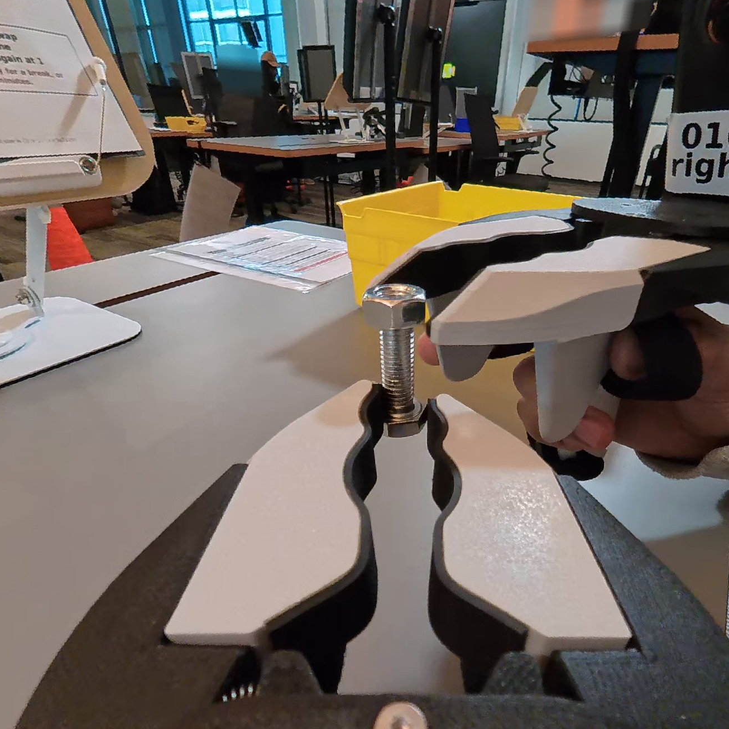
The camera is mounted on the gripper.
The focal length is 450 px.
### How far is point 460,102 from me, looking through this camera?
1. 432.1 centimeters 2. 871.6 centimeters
1

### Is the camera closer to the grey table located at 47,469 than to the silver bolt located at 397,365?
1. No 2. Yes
1

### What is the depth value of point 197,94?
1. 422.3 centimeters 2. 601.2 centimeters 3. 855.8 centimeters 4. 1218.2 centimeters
1

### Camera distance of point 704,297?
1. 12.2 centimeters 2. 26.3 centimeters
1

